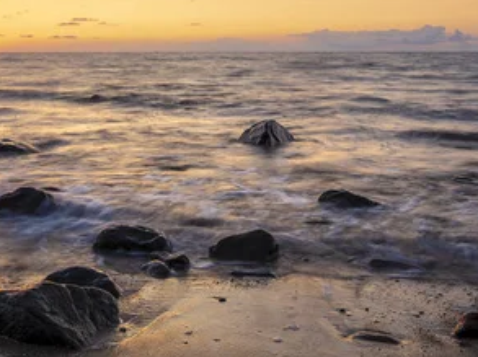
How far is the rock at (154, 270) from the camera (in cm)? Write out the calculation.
Edge pixels: (141, 266), (171, 274)
Real size ≈ 30.3 cm
Size in pixels = √((171 − 141)² + (274 − 266)²) = 31 px
Focal length ≈ 600 px
Depth = focal length × real size / size in pixels = 600 × 30.3 / 31 = 586.5 cm
